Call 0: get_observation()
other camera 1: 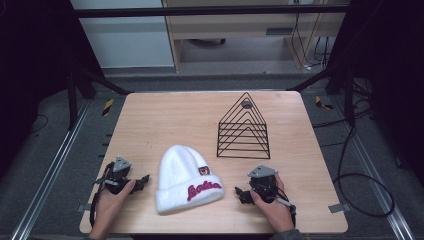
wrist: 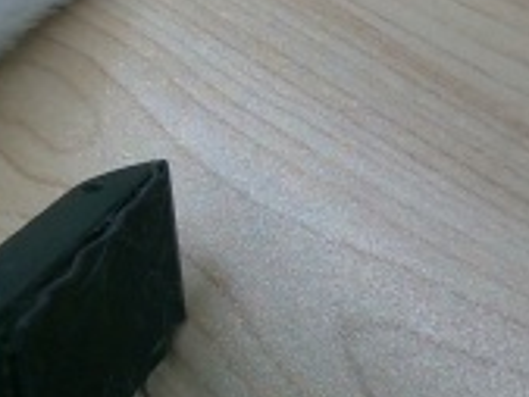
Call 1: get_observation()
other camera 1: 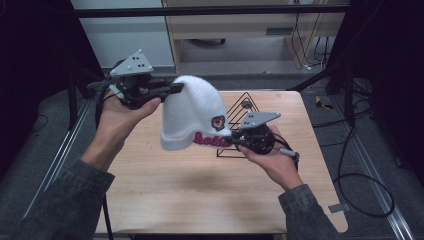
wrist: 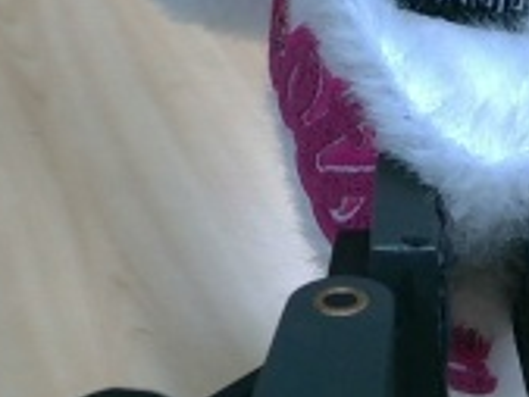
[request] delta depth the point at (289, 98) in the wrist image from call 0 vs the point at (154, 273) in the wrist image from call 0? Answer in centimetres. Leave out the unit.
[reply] 3.0
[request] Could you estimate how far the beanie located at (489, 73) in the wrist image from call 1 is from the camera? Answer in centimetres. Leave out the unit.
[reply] 9.0
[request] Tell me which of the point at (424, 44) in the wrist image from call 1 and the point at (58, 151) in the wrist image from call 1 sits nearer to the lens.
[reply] point at (424, 44) in the wrist image from call 1
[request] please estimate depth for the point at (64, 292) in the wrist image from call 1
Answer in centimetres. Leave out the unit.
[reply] 34.6
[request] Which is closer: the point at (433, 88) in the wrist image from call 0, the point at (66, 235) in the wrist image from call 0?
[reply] point at (66, 235) in the wrist image from call 0
